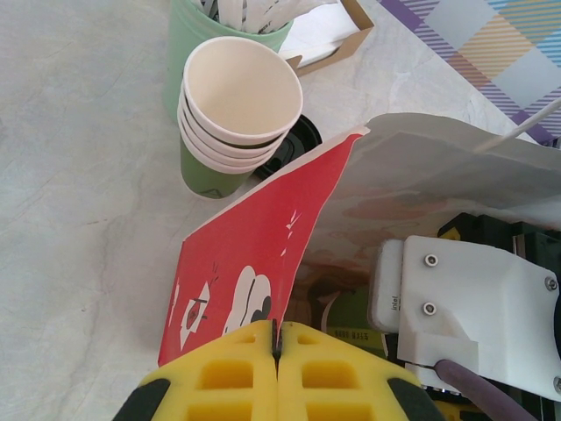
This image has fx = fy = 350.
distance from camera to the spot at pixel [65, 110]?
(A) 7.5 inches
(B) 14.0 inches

(B)

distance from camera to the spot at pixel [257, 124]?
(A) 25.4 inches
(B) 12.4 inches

(B)

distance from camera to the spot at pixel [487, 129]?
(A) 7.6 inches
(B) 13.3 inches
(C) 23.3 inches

(C)

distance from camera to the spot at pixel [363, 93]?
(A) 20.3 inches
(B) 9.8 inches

(A)

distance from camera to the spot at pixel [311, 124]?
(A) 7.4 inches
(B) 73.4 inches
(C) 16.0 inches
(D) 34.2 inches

(C)

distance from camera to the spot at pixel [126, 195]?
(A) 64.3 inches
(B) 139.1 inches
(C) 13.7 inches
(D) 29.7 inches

(C)

